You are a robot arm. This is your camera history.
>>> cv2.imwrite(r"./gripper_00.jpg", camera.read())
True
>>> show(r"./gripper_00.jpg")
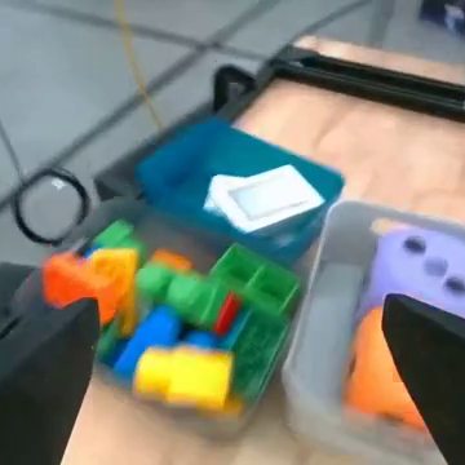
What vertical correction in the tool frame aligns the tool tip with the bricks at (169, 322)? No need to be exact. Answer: Down: 104 mm
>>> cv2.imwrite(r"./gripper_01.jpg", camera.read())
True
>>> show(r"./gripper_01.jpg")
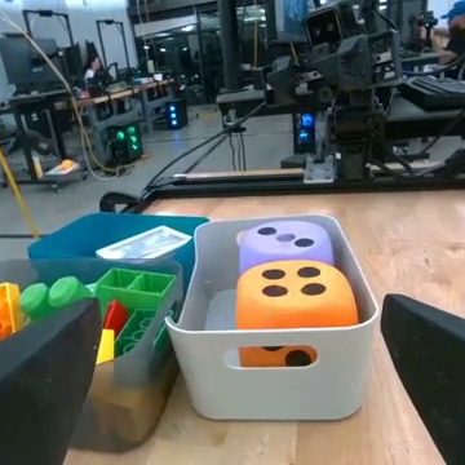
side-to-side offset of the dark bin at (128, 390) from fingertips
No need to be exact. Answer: Left: 56 mm
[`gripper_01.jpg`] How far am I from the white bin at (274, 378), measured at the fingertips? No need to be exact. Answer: 180 mm
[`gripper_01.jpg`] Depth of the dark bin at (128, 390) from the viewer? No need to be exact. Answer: 264 mm
